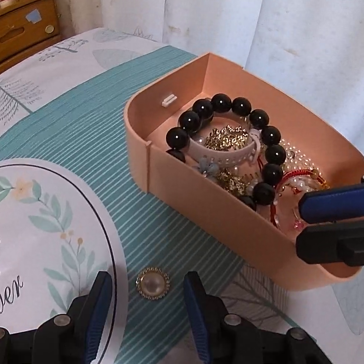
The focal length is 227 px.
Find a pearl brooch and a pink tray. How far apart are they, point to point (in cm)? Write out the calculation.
Pearl brooch: at (153, 287), depth ~ 12.7 cm
Pink tray: at (173, 190), depth ~ 13.1 cm
Offset in the image plane ~ 5.7 cm
Depth offset = 13.1 - 12.7 = 0.4 cm
Total distance = sqrt(offset in the image plane**2 + depth offset**2) = sqrt(5.7**2 + 0.4**2) = 5.7 cm
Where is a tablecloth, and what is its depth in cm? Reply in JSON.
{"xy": [66, 139], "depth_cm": 17.5}
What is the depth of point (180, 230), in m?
0.144
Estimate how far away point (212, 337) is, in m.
0.072
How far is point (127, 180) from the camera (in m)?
0.159
